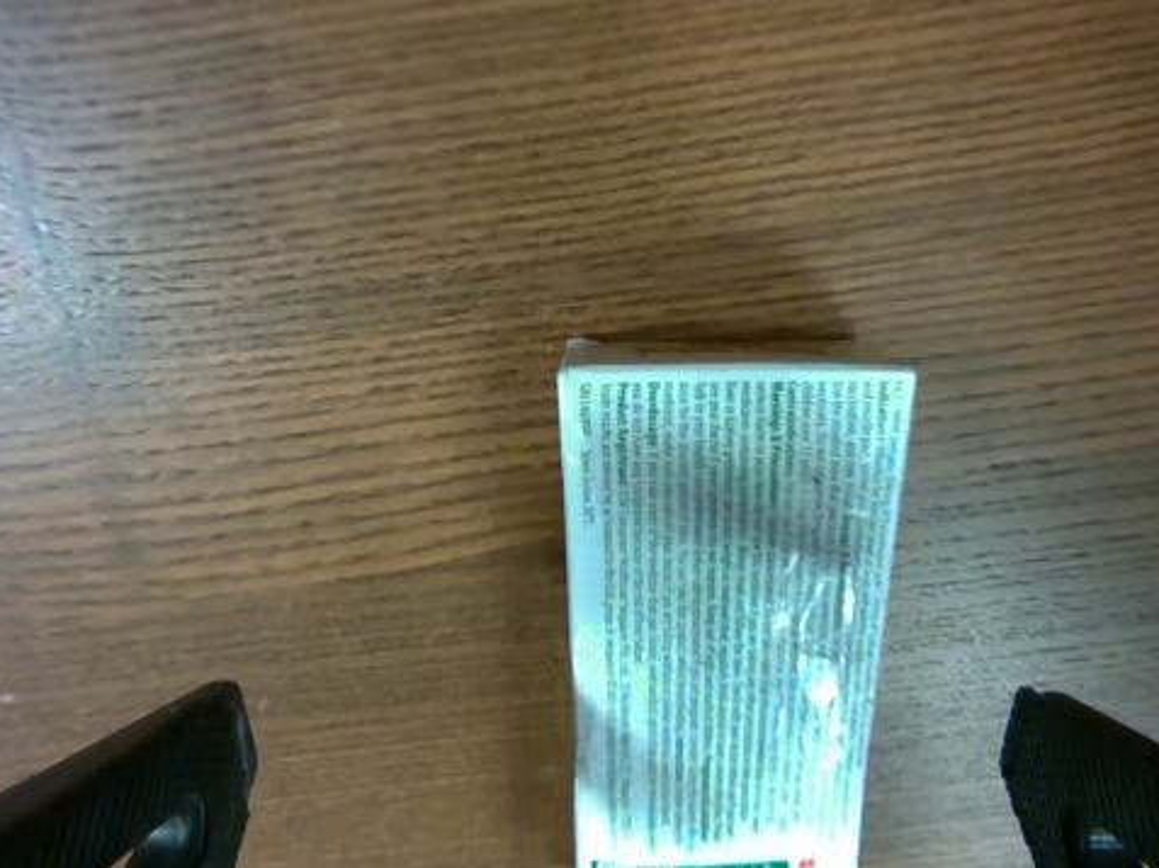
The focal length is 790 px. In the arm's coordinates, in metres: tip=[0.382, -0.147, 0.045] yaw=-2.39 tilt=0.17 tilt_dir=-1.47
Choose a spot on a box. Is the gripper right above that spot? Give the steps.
Box: at (727, 606)
Spot straight below the gripper: (631, 618)
Gap right in the picture ≈ 0.015 m
Gap up in the picture ≈ 0.002 m
Picture right, in the arm's axes = (cos(yaw), sin(yaw)) = (cos(-2.39), sin(-2.39)) = (-0.731, -0.683)
Picture up, in the arm's axes = (-sin(yaw), cos(yaw)) = (0.683, -0.731)
Move = gap right × picture right + gap up × picture up = 0.015 × (-0.731, -0.683) + 0.002 × (0.683, -0.731) = (-0.010, -0.012) m
Target = tip + move = (0.382, -0.147) + (-0.010, -0.012) = (0.372, -0.159) m
Distance to move = √((-0.010)² + (-0.012)²) = 0.016 m
Lined up (within 0.02 m)? 0.016 < 0.02, so yes
